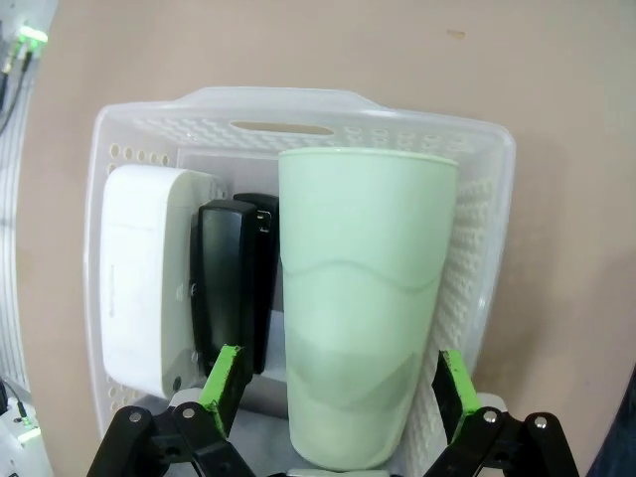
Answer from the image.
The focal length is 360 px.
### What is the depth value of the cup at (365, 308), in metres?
0.143

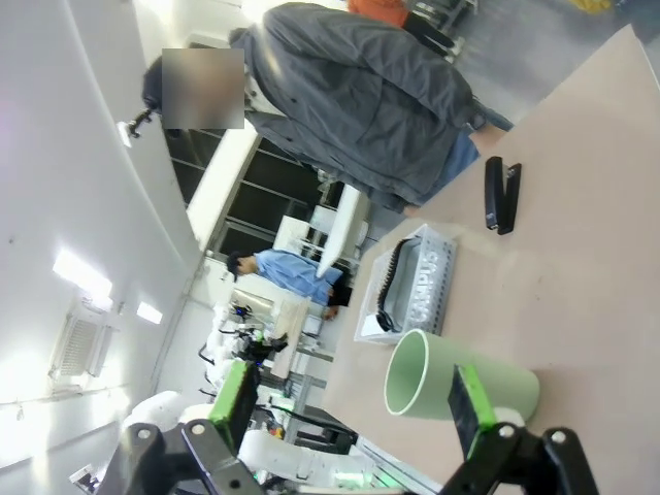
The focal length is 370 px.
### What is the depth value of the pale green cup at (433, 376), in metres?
0.309

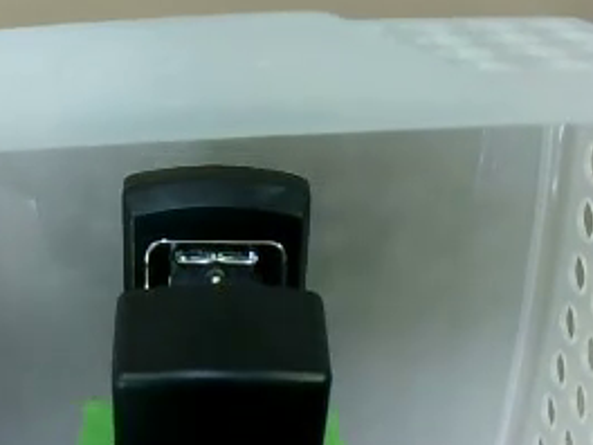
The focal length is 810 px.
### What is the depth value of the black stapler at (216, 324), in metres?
0.109

